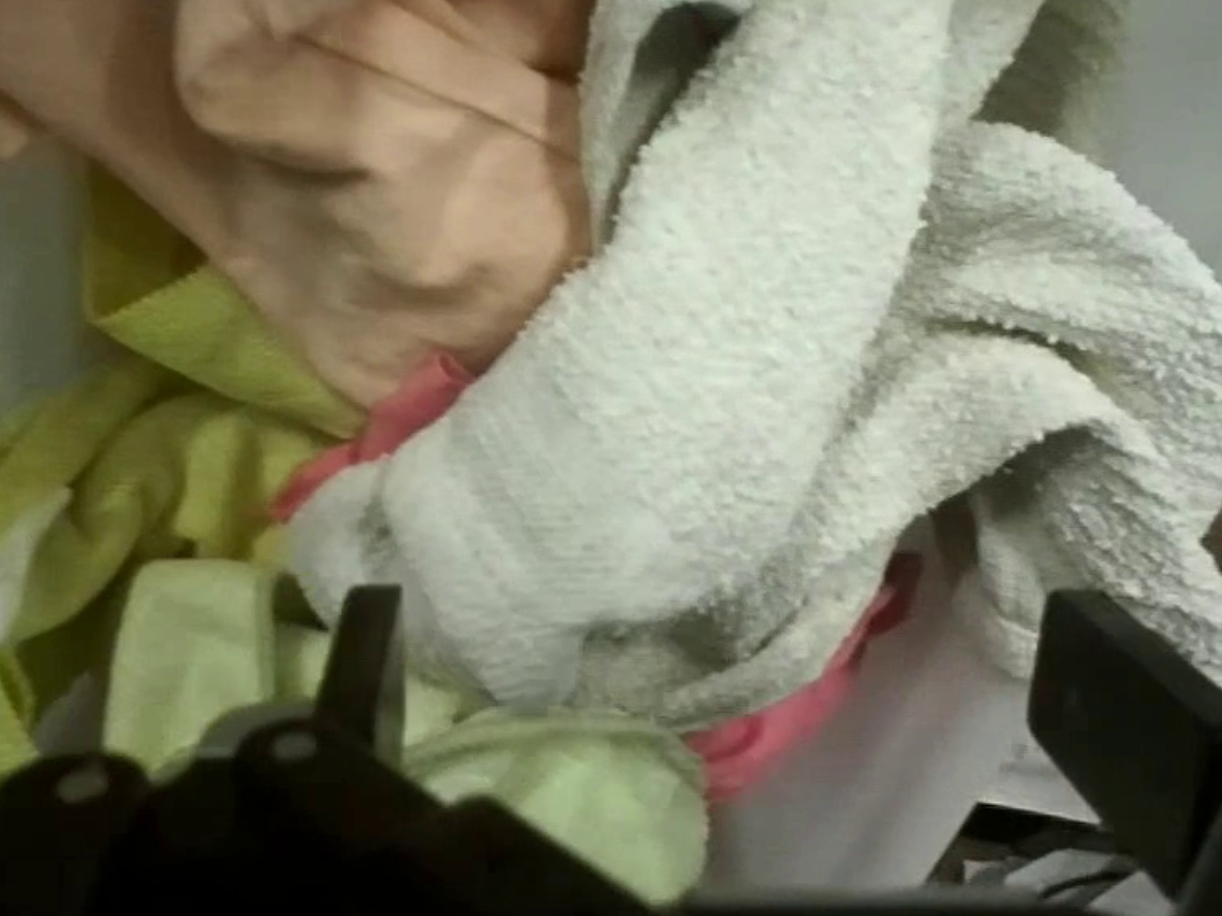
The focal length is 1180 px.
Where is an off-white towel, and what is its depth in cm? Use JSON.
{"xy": [714, 438], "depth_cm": 20.5}
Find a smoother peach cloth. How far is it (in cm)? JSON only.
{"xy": [292, 44], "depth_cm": 20.7}
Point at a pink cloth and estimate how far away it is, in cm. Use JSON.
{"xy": [412, 406], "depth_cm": 26.1}
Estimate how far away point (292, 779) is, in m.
0.110
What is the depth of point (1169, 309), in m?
0.208
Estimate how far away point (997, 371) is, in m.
0.215
